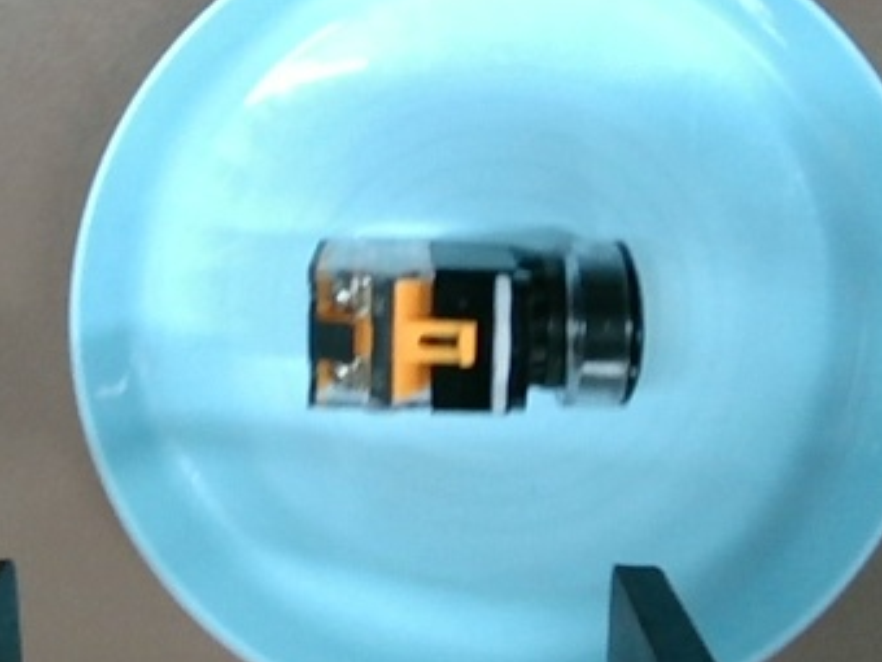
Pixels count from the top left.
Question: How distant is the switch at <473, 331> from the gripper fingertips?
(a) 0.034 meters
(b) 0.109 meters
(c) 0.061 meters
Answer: c

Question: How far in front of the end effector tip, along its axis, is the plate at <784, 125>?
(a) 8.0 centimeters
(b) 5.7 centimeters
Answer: b

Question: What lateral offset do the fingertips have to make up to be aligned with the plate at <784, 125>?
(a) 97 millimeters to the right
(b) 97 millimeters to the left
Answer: a

